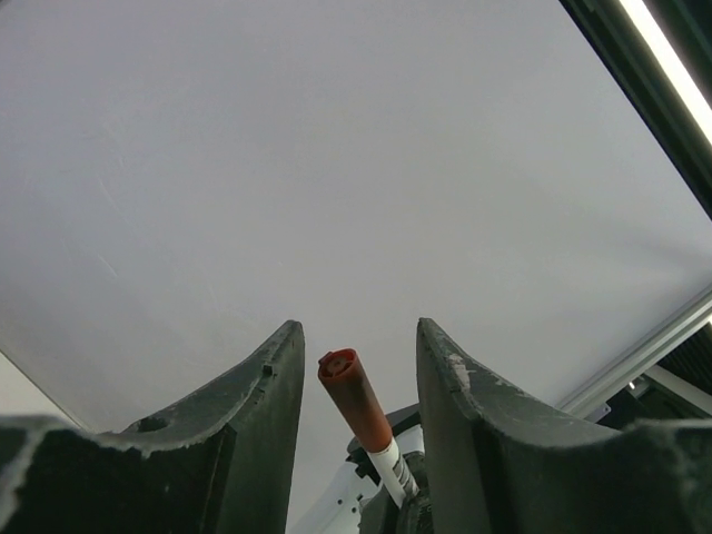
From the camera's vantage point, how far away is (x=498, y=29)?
2.252 feet

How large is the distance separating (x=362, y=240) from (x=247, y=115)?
0.814 ft

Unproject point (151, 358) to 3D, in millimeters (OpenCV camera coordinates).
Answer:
(-320, 144, 757)

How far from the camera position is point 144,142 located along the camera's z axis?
70.1cm

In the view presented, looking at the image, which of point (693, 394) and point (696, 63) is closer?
point (696, 63)

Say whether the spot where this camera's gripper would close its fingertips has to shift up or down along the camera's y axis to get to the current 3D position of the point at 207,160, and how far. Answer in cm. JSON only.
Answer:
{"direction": "up", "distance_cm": 17.5}

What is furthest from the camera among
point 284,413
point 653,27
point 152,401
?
point 653,27

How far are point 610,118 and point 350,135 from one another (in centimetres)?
39.2

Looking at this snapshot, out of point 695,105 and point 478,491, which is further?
point 695,105

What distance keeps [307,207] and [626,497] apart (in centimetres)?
70.4

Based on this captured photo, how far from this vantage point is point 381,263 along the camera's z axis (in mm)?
743

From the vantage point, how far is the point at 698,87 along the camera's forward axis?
7.295 feet

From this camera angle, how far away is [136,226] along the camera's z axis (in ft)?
2.367

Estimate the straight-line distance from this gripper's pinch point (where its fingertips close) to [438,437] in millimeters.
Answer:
56

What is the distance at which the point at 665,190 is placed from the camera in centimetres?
73.7

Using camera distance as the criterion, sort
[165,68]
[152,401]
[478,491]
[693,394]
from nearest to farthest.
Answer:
[478,491], [165,68], [152,401], [693,394]

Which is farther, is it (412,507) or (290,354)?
(412,507)

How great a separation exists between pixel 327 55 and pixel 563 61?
346mm

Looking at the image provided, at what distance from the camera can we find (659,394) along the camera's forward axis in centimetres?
430.4

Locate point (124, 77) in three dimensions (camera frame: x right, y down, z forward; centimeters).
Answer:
(-32.9, -26.9, 68.5)

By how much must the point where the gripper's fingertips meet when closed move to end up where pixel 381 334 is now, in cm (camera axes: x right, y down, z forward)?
(3.9, 8.8, 61.4)

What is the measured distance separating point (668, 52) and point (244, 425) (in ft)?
9.080

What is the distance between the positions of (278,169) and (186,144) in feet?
0.452

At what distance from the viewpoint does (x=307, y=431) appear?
78.5 cm

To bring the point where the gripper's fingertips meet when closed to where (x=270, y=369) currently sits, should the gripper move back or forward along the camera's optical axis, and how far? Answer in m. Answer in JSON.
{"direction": "back", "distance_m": 0.049}

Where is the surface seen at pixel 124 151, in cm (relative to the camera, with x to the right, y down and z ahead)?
(-33.7, -16.7, 70.3)

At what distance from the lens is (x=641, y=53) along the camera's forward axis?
2.368m
